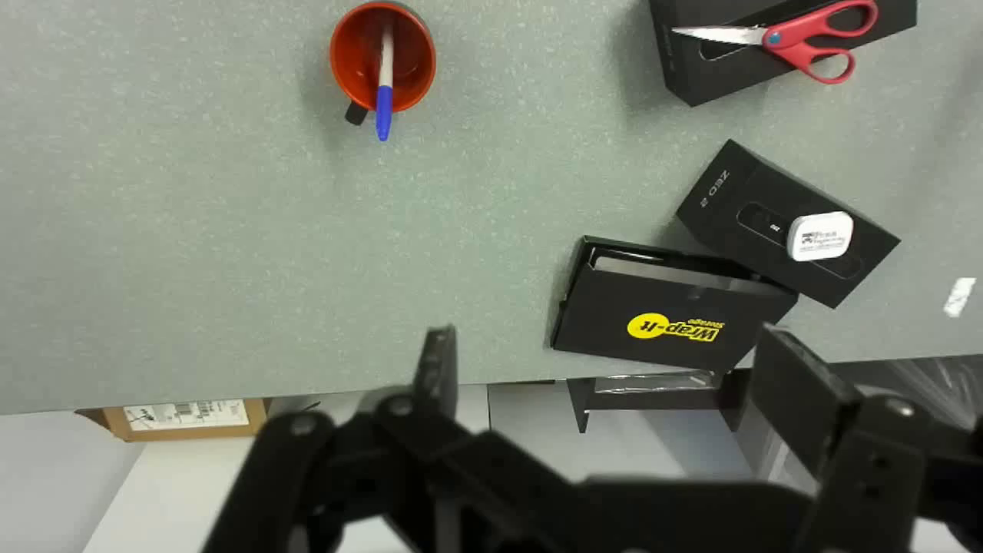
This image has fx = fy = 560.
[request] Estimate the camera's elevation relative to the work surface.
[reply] It's 59.1 centimeters up.
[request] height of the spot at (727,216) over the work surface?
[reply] Its height is 7.3 centimeters.
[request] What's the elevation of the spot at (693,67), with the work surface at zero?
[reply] It's 7.8 centimeters up.
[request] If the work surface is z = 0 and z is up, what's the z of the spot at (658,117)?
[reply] It's 0.0 centimeters up.
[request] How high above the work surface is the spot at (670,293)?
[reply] It's 6.0 centimeters up.
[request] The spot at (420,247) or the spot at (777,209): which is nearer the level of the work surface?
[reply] The spot at (420,247) is lower.
